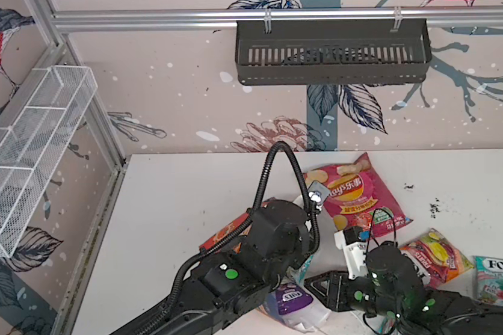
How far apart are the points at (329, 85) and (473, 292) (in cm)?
60.0
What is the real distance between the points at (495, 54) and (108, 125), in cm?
101.0
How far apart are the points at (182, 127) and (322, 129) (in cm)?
38.8
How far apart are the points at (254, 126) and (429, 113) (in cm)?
47.9
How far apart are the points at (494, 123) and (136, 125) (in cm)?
98.1
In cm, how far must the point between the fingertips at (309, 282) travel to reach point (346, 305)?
10.3
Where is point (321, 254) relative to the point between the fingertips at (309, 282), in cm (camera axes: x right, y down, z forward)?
2.7, -4.1, 10.1
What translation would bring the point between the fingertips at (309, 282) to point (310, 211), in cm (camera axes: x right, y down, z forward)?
0.0, -14.3, -18.9
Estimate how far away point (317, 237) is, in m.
0.692
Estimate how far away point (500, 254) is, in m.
1.031
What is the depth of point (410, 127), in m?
1.213
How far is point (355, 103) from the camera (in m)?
1.162
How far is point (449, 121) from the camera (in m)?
1.198
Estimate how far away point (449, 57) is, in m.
1.051
